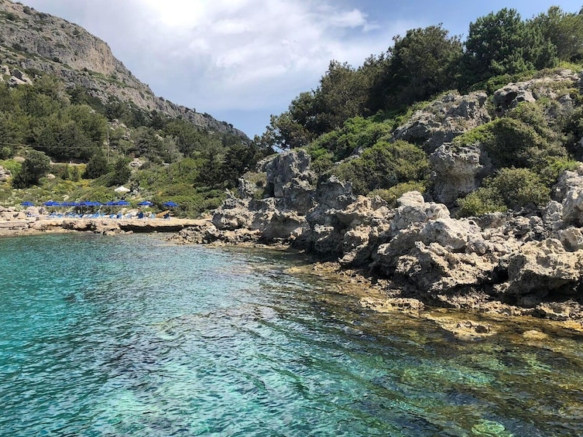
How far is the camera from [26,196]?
57.7 meters

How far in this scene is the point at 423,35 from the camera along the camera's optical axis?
157ft

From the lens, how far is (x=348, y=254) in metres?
22.2

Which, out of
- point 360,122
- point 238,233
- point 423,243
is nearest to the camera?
point 423,243

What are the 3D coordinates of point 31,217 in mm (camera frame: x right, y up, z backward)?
(-29188, 88, -45261)

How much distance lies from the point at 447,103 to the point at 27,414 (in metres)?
34.4

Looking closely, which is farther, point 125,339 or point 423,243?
point 423,243

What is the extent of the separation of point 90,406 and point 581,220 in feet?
53.8

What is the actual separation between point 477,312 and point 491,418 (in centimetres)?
678

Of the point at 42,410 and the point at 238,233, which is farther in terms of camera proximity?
the point at 238,233

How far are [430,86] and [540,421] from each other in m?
44.9

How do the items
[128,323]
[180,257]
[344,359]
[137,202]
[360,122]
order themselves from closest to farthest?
[344,359]
[128,323]
[180,257]
[360,122]
[137,202]

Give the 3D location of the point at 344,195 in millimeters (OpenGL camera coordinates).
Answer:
(3746, 1654, -28812)

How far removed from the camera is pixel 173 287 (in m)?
18.1

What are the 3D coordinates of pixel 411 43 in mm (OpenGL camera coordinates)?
(13978, 20388, -47180)

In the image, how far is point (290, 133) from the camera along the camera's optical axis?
57937mm

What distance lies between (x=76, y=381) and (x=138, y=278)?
38.0 ft

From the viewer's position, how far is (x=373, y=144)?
127 feet

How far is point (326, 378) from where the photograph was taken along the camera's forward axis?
29.9 feet

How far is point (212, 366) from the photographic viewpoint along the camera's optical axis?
977 centimetres

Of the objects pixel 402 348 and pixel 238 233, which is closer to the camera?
pixel 402 348

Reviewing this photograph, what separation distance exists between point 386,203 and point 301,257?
257 inches

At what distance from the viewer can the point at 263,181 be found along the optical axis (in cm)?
4708
